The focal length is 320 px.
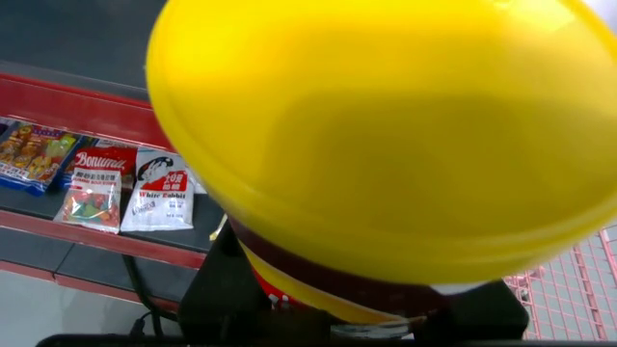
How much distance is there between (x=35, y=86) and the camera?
248 mm

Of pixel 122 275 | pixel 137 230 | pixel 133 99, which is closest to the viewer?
pixel 133 99

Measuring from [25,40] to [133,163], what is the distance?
1.326ft

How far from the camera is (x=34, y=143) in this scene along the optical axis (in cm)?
66.8

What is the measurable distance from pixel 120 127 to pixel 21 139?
0.618 metres

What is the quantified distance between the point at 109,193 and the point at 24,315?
668 millimetres

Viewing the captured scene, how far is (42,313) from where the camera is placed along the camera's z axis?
94.9 cm

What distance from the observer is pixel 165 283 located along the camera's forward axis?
955 mm

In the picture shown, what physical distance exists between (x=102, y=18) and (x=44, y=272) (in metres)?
0.991

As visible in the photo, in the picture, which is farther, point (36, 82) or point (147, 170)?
point (147, 170)

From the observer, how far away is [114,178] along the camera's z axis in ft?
2.058

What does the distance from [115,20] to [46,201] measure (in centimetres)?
51.9

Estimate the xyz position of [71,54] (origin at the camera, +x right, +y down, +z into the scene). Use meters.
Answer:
(-0.199, -0.102, 0.266)

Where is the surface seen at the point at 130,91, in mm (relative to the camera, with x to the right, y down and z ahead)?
(-139, -66, 247)

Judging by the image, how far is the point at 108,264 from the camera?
968mm

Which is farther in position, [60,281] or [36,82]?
[60,281]

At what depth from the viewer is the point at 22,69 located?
254 mm

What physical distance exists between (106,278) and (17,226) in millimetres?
373

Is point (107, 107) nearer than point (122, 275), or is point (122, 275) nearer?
point (107, 107)

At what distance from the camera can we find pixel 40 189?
0.626 metres

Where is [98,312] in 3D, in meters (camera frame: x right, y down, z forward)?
(-0.633, 0.416, 0.955)

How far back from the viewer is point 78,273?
37.50 inches

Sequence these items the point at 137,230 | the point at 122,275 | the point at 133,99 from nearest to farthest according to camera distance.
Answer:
1. the point at 133,99
2. the point at 137,230
3. the point at 122,275
